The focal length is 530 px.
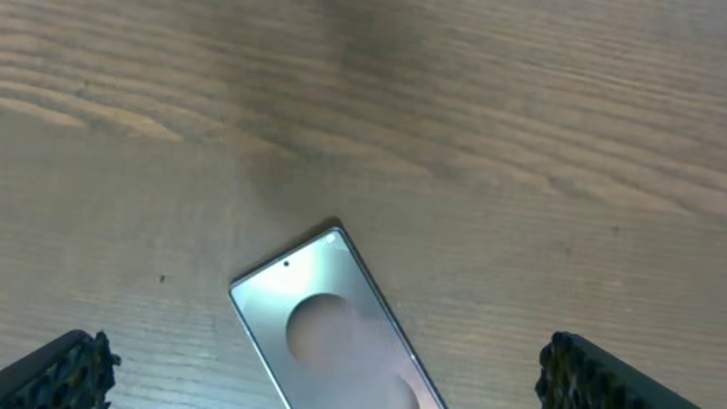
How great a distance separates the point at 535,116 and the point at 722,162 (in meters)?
0.14

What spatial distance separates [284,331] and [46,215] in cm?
15.8

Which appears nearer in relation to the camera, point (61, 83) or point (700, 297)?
point (61, 83)

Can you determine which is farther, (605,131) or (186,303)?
(605,131)

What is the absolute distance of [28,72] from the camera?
1.031 ft

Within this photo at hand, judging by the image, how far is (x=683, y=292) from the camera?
0.36m

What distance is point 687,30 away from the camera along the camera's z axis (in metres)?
0.40

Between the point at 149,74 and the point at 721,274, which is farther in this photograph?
the point at 721,274

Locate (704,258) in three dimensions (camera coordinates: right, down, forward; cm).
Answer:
(22.8, 3.6, 37.2)

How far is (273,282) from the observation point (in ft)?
1.02

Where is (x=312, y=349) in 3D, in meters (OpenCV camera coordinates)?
(-0.031, 0.086, 0.318)

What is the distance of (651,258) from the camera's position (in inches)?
14.36

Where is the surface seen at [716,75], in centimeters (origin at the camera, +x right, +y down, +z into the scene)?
(25.7, -9.4, 39.7)

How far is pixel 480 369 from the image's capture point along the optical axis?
33.4 cm

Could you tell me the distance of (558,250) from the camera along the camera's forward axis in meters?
0.35

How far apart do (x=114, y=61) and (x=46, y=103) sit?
0.05m

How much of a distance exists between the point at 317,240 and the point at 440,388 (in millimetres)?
117

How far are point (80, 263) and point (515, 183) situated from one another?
277 millimetres

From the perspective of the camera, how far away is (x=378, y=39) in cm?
35.7

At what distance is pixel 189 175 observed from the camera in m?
0.32
